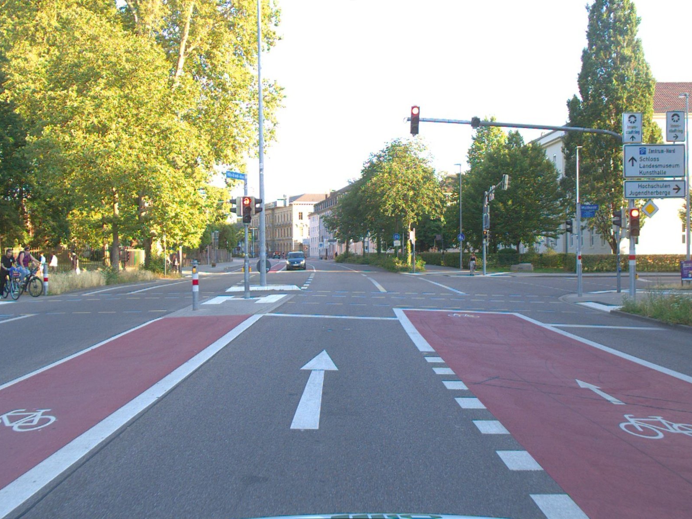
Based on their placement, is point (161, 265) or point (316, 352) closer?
point (316, 352)

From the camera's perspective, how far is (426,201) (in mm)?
54723

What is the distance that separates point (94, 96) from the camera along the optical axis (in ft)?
122

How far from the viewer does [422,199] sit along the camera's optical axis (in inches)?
2138

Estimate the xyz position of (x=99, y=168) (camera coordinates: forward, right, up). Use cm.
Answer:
(3625, -1278, 451)

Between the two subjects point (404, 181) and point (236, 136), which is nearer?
point (236, 136)

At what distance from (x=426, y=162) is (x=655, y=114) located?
23973 mm

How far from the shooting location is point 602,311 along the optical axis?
21.5m

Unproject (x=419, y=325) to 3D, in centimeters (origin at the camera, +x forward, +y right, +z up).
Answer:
(1511, 159, -136)

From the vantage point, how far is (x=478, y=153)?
66822mm

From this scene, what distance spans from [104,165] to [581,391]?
32.5 m

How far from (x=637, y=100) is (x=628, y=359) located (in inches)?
1917

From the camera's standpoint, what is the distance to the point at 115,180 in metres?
37.1

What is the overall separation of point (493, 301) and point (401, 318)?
27.4 feet

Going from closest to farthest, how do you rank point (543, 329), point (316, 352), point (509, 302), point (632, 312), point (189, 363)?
point (189, 363) → point (316, 352) → point (543, 329) → point (632, 312) → point (509, 302)

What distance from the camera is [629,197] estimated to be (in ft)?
70.8

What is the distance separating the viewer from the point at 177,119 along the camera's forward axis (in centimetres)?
4224

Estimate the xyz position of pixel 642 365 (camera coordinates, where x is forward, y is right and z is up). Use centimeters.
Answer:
(1031, 438, -149)

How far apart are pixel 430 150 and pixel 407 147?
7252 millimetres

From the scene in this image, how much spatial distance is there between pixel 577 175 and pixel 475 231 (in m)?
10.2

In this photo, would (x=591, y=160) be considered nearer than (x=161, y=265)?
No

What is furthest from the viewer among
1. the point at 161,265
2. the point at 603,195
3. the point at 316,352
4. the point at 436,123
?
the point at 603,195

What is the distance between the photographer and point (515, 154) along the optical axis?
58.5 metres
